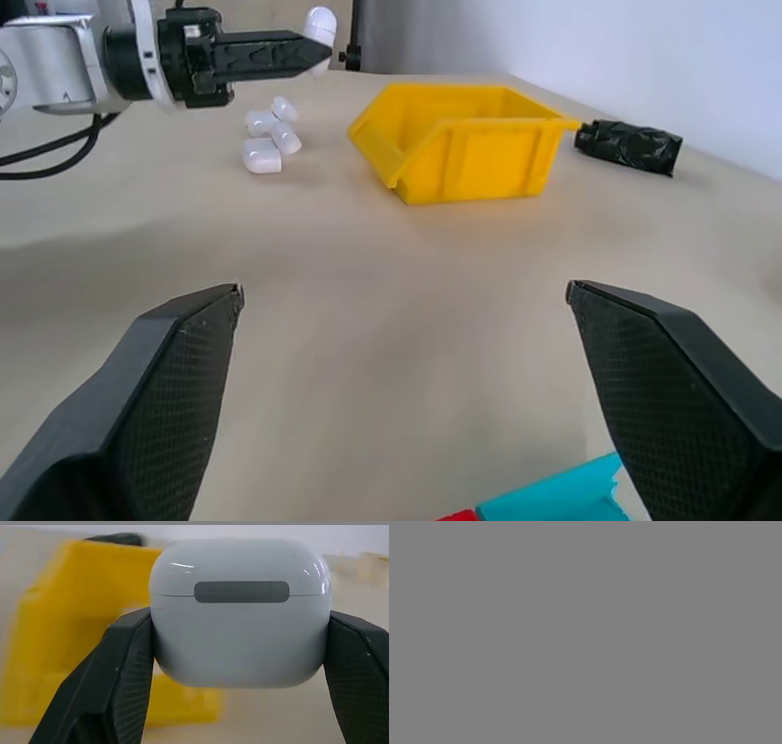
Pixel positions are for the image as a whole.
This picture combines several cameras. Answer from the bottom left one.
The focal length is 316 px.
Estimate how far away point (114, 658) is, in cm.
6.8
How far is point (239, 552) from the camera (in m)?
0.085
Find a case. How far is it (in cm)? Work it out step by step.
Pixel: (241, 610)
Endpoints: (150, 613), (329, 613)
Span in the image = 329 - 150 = 179 px
Actual span ≈ 5.0 cm
Depth = focal length * actual span / span in the image = 316 * 5.0 / 179 = 8.8 cm
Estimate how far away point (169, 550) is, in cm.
8.9
